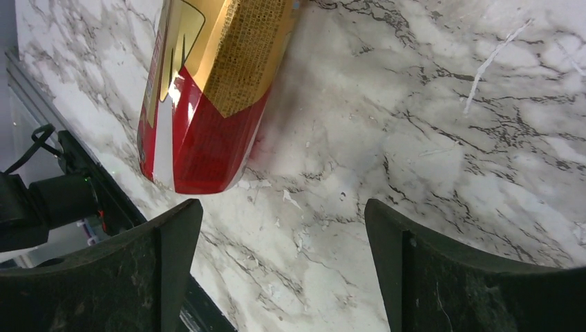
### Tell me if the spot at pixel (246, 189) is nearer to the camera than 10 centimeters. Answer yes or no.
No.

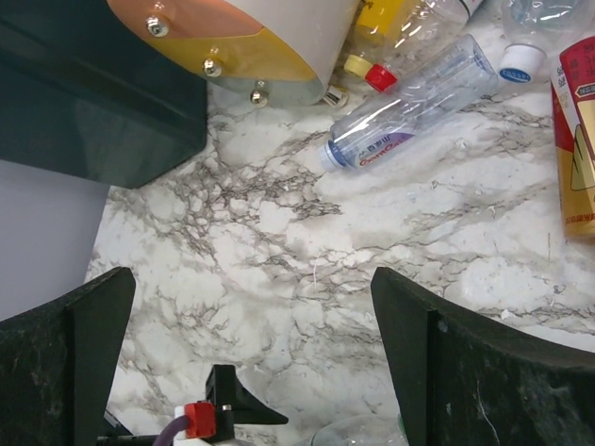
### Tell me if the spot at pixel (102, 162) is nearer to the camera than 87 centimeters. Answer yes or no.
Yes.

